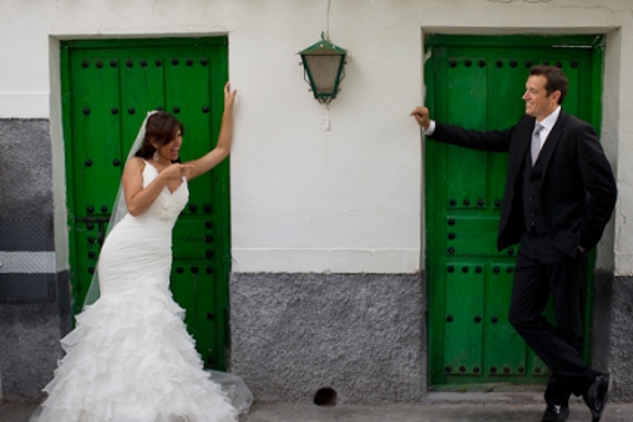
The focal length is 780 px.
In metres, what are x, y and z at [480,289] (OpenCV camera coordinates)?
(1.03, 0.50, 4.88)

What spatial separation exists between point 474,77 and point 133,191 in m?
2.13

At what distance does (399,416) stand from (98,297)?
188cm

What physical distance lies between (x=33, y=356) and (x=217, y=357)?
114 centimetres

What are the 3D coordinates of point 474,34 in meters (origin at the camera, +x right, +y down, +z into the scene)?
(0.94, -1.05, 4.66)

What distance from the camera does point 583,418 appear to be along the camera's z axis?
4525 millimetres

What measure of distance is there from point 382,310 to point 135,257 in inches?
59.4

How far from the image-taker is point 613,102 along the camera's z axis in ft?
15.1

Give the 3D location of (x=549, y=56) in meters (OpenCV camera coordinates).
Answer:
(1.41, -0.93, 4.71)

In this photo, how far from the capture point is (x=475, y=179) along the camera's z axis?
4.80 meters

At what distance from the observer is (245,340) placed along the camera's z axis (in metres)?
4.76

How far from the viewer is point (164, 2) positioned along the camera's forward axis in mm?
4565

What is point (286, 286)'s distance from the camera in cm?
470

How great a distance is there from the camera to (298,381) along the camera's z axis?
478 cm

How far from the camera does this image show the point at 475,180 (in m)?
4.80

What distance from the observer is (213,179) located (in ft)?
15.9

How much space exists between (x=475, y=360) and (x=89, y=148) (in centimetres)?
277

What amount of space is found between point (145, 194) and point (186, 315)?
1183 mm
